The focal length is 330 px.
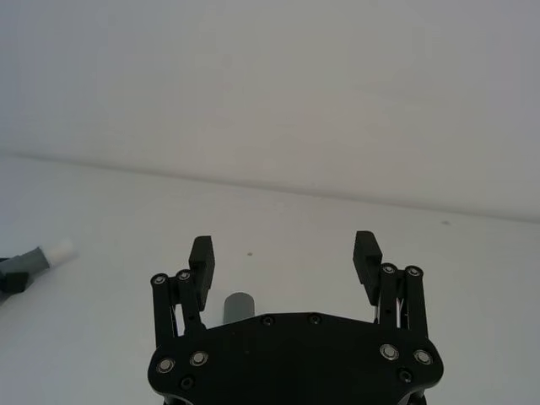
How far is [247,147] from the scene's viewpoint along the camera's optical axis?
0.51m

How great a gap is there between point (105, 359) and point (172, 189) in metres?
0.29

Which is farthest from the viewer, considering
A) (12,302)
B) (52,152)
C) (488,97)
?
(52,152)

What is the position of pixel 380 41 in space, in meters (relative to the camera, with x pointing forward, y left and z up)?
(0.388, -0.129, 0.190)

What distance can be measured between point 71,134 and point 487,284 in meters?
0.65

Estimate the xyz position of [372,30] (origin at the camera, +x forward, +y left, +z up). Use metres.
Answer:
(0.384, -0.118, 0.201)

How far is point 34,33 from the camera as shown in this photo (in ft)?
1.65

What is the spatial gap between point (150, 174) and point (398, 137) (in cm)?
38.9

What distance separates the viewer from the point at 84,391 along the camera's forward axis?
0.25 meters

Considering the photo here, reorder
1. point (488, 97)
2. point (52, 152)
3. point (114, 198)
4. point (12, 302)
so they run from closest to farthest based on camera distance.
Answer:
point (12, 302), point (488, 97), point (114, 198), point (52, 152)

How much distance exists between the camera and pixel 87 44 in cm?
49.0

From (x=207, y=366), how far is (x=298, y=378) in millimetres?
28

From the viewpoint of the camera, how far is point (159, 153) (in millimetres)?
558

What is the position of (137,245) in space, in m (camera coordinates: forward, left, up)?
(0.400, 0.162, -0.053)

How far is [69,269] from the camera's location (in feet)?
1.18

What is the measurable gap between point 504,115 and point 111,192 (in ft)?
1.78

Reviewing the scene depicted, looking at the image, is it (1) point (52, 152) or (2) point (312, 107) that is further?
(1) point (52, 152)

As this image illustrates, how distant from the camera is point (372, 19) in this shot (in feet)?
1.24

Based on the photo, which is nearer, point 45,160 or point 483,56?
point 483,56

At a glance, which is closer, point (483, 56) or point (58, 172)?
point (483, 56)

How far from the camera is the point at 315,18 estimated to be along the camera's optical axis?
15.39 inches

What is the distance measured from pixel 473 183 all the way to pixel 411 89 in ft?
0.51

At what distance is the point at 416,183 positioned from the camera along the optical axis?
18.02 inches
